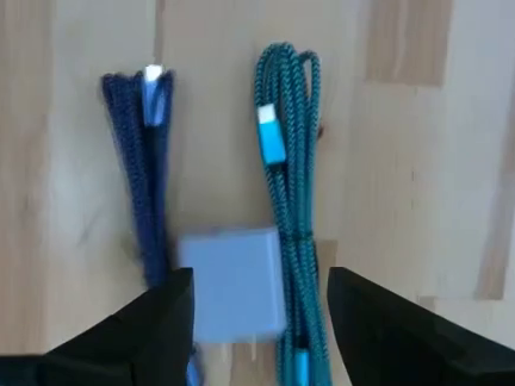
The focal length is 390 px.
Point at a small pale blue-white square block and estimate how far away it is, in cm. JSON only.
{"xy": [230, 287], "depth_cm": 15.6}
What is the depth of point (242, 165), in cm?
17.8
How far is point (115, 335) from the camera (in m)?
0.067
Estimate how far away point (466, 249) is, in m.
0.189
